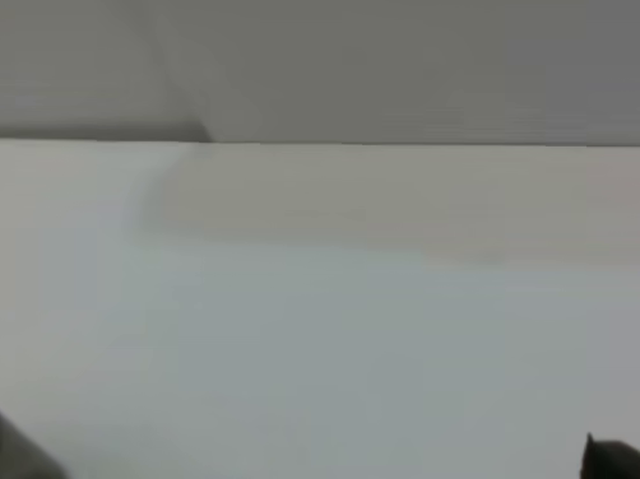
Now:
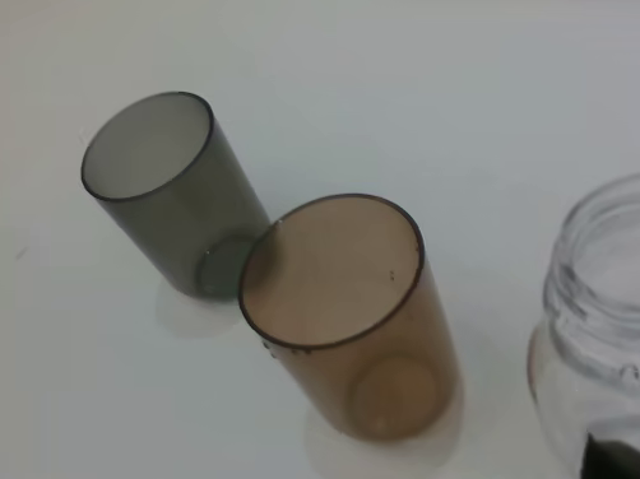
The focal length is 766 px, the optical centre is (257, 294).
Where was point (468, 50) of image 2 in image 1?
[178, 302]
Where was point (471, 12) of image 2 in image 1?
[176, 268]
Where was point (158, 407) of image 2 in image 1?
out of view
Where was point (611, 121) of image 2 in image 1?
[281, 358]
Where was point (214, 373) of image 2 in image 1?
out of view
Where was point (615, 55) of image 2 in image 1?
[278, 302]
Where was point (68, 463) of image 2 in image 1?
out of view
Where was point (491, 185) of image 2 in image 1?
[209, 419]
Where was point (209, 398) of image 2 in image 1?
out of view
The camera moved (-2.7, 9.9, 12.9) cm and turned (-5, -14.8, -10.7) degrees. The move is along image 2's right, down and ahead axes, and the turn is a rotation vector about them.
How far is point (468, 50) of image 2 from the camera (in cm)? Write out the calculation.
Same point in image 1: (178, 302)
Lens distortion: small
Without the rotation = (178, 302) rotated by (5, 14.8, 10.7) degrees = (382, 239)
Shift in y = 239 − 50 = 189 px
Pixels from centre = 239 − 294 = -55 px
Depth = (focal length × move down − pixels from centre × move ahead) ÷ shift = (766 × 9.9 − (-55) × 12.9) ÷ 189 = (7583.4 − (-709.5)) ÷ 189 = 8292.9 ÷ 189 = 43.9 cm
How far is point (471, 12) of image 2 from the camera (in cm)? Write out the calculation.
Same point in image 1: (176, 268)
Lens distortion: small
Without the rotation = (176, 268) rotated by (5, 14.8, 10.7) degrees = (387, 204)
Shift in y = 204 − 12 = 192 px
Pixels from centre = 204 − 294 = -90 px
Depth = (focal length × move down − pixels from centre × move ahead) ÷ shift = (766 × 9.9 − (-90) × 12.9) ÷ 192 = (7583.4 − (-1161)) ÷ 192 = 8744.4 ÷ 192 = 45.5 cm
